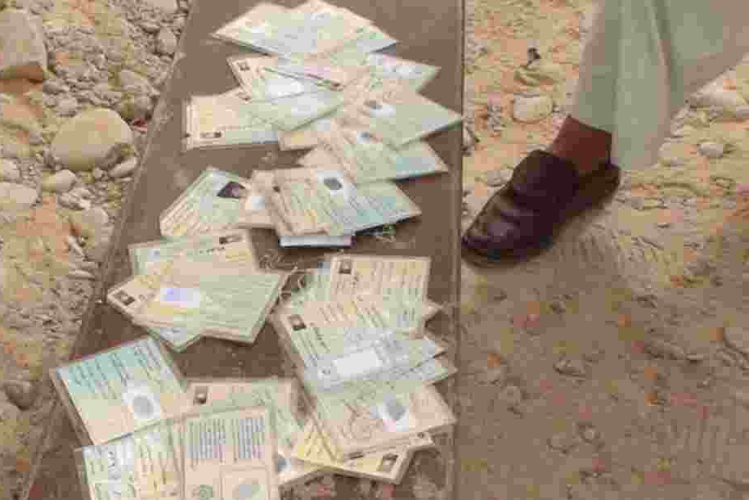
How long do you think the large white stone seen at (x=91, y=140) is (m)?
0.13
